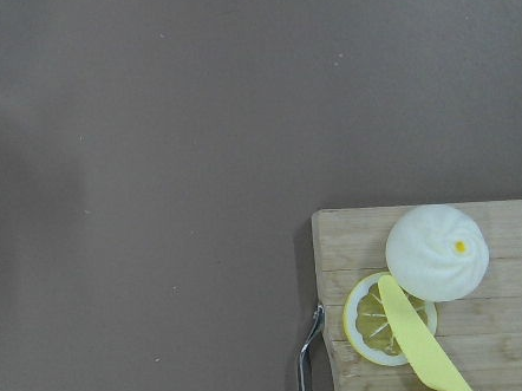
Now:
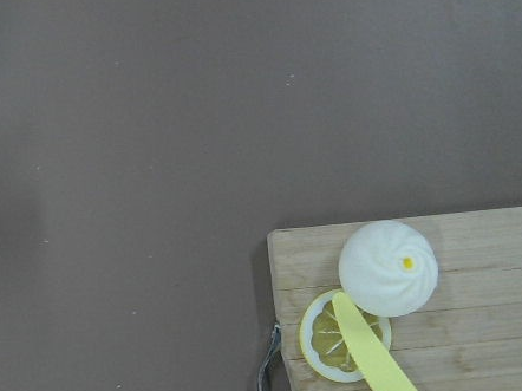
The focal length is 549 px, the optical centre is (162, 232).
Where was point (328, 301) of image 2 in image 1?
[374, 284]
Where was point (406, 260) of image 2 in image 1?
[459, 244]
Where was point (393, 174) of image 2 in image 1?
[442, 158]
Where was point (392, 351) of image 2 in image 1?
[437, 337]
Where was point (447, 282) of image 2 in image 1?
[494, 270]
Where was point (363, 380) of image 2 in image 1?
[407, 365]
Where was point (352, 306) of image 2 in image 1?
[398, 289]
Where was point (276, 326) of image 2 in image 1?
[320, 307]
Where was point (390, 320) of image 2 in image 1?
[436, 306]
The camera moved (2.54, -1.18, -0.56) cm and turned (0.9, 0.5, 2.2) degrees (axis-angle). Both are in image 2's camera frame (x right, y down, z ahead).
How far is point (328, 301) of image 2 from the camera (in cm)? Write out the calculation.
Same point in image 1: (374, 284)
Lens distortion: small
Corrected for the turn = (374, 284) rotated by (-0.9, -0.5, -2.2) degrees = (371, 284)
Disparity in x = 371 - 328 = 43 px
Pixels from centre = 371 - 162 = 209 px
Depth = (focal length * move right - pixels from centre * move ahead) / disparity = (549 * 2.54 - 209 * (-0.56)) / 43 = (1394.46 - (-117.04)) / 43 = 1511.5 / 43 = 35.2 cm
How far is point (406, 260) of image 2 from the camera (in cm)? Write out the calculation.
Same point in image 1: (459, 244)
Lens distortion: small
Corrected for the turn = (459, 244) rotated by (-0.9, -0.5, -2.2) degrees = (453, 241)
Disparity in x = 453 - 406 = 47 px
Pixels from centre = 453 - 162 = 291 px
Depth = (focal length * move right - pixels from centre * move ahead) / disparity = (549 * 2.54 - 291 * (-0.56)) / 47 = (1394.46 - (-162.96)) / 47 = 1557.42 / 47 = 33.1 cm
